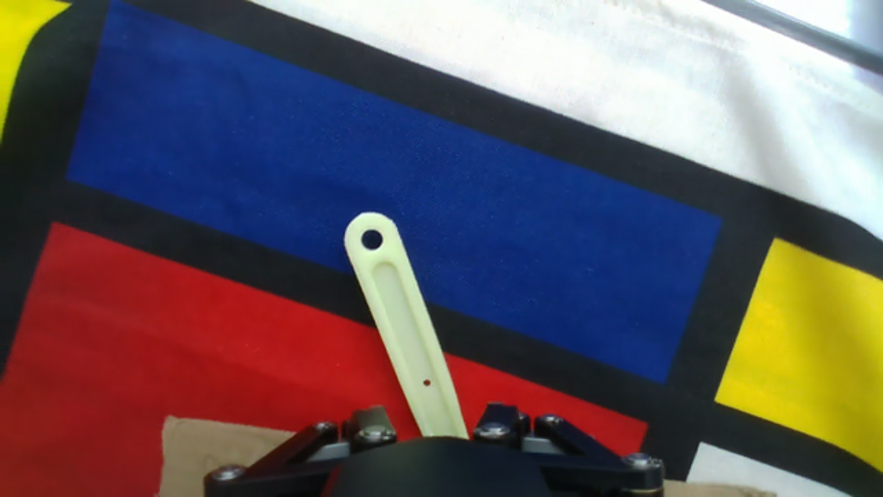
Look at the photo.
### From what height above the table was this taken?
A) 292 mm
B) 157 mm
A

